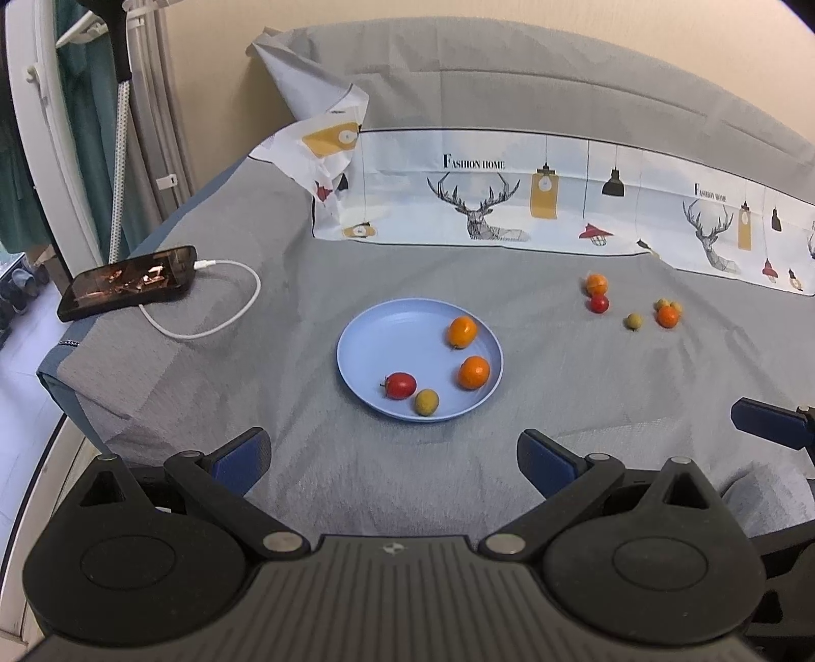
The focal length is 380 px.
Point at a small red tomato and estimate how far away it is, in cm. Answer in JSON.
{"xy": [400, 385], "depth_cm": 41.1}
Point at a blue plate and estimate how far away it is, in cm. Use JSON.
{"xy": [400, 334], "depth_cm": 49.3}
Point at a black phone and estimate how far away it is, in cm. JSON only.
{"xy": [159, 276], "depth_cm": 31.0}
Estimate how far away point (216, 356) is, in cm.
32.9
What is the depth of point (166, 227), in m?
0.402
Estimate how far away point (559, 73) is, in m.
0.570
